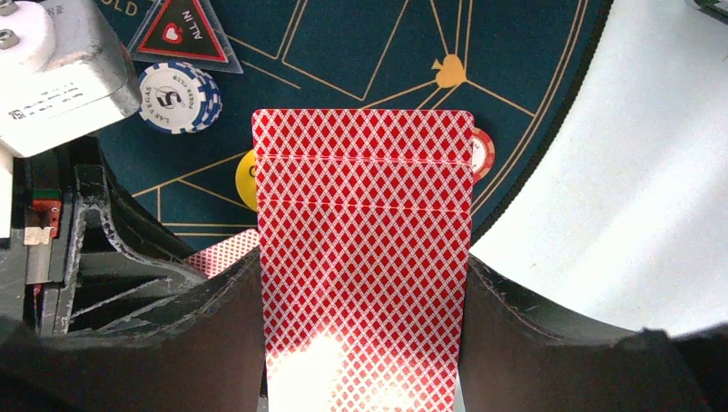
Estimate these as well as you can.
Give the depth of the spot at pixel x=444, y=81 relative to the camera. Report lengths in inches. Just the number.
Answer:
10.6
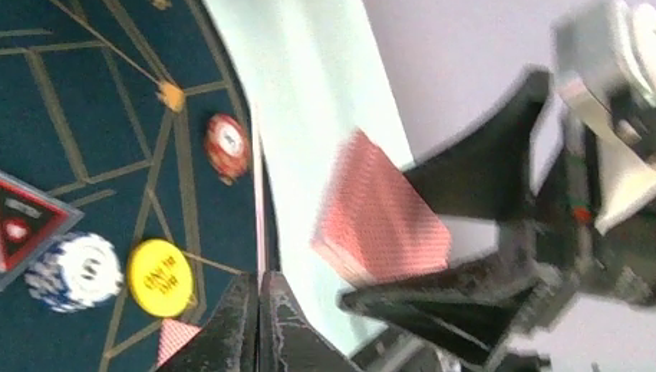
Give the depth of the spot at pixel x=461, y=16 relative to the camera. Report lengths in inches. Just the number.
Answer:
33.0
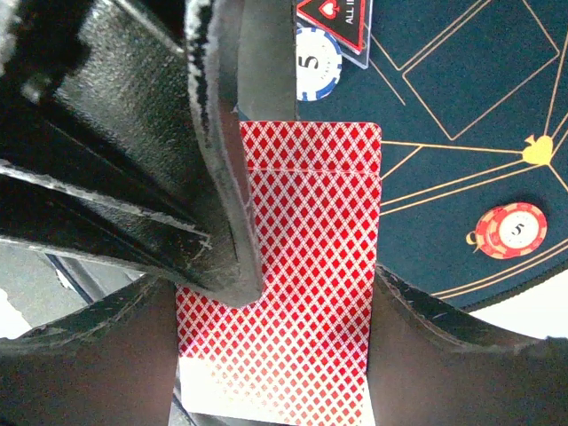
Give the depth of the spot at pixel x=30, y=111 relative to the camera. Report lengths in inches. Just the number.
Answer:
2.7
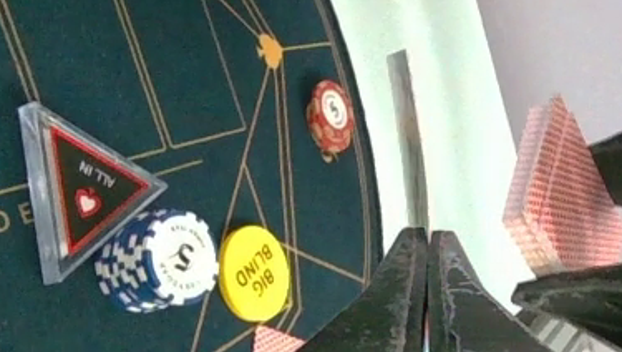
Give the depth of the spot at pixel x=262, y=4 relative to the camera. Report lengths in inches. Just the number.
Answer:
18.1
